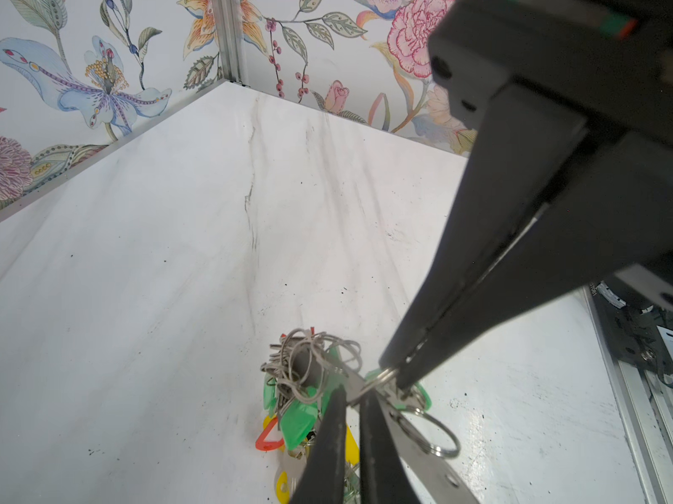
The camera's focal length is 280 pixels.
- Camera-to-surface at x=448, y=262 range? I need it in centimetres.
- 7.2 centimetres.
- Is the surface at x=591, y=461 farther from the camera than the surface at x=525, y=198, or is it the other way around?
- The surface at x=591, y=461.
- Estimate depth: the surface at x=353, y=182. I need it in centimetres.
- 46.0 centimetres.
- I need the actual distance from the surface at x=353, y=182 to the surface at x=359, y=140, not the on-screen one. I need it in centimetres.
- 12.2 centimetres.
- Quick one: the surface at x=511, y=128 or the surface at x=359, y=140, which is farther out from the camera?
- The surface at x=359, y=140.
